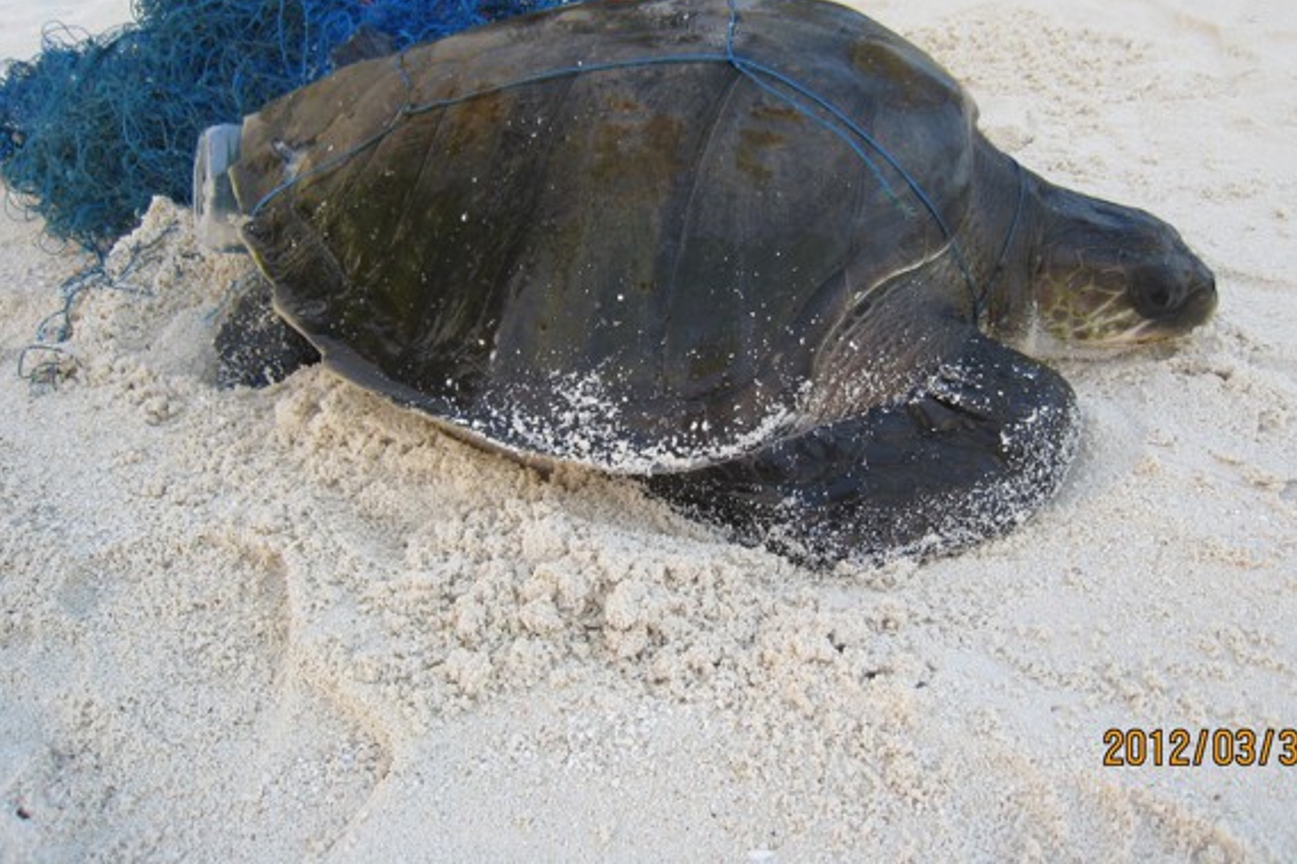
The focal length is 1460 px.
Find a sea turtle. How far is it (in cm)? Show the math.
Pixel: (698, 265)
Edge pixels: (206, 162), (1191, 327)
Size in the image = sqrt((1191 - 206)^2 + (327 - 162)^2) = 999 px
Physical size: about 77.9 cm
Distance = focal length * physical size / size in the image = 1460 * 77.9 / 999 = 113.8 cm
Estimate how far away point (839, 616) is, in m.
0.998
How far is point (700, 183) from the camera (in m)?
1.113
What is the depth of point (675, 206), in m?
1.113
